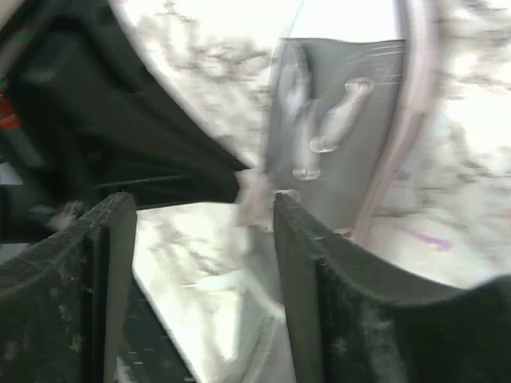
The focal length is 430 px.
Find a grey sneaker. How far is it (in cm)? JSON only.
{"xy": [355, 60], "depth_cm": 21.1}
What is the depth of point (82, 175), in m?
0.191
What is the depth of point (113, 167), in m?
0.197
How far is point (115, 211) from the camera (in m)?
0.121
